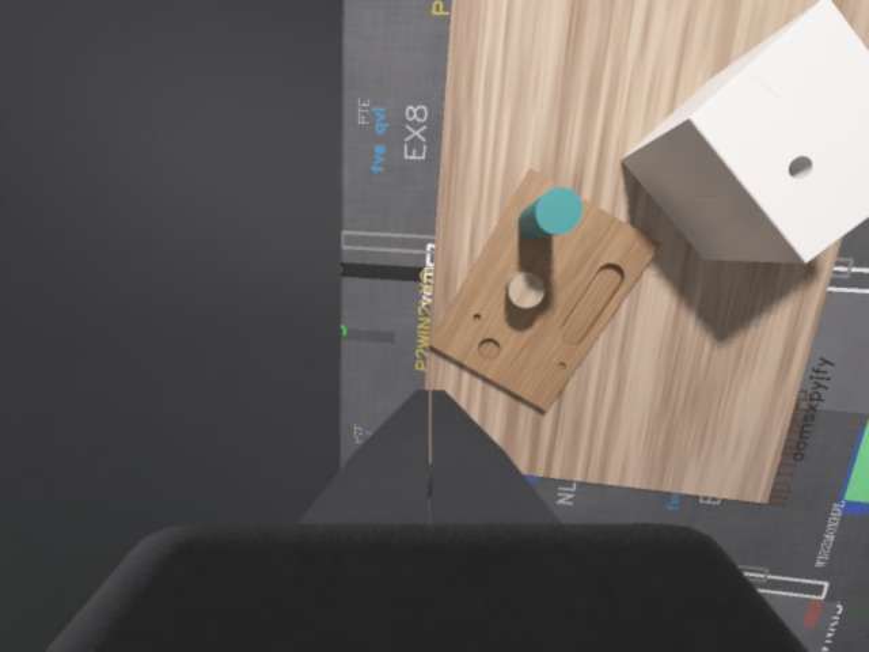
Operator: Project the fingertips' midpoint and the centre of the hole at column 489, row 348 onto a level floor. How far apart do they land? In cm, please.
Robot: 2.8 cm.
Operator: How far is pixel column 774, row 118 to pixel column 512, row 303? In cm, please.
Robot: 13.7 cm.
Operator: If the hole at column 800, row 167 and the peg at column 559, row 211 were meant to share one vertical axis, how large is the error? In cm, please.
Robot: 9.4 cm.
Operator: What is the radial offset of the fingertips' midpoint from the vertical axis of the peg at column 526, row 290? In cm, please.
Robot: 5.4 cm.
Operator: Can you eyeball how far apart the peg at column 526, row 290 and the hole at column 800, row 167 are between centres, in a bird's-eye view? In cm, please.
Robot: 11.2 cm.
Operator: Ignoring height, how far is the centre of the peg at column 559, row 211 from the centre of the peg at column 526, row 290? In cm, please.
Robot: 3.8 cm.
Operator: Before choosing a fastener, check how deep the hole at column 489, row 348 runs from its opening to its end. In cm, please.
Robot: 0.5 cm.
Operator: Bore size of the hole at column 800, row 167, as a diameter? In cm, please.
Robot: 0.9 cm.
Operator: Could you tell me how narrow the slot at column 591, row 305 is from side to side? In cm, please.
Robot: 1.7 cm.
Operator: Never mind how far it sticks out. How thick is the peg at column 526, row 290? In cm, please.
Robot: 1.9 cm.
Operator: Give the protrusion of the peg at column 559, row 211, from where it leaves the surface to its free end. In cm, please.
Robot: 6.4 cm.
